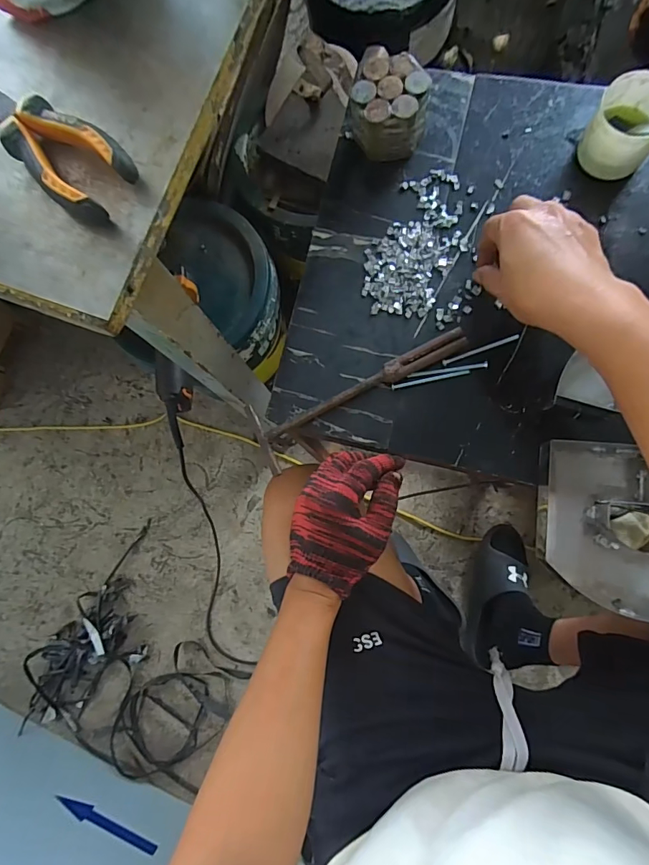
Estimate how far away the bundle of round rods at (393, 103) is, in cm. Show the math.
Opposite edges: (382, 46), (382, 162)
True size ≈ 11.6 cm
Apparent size = 162 - 46 = 116 px
Focal length ≈ 440 px
Distance from the camera = focal length × true size / apparent size = 440 × 11.6 / 116 = 44.0 cm
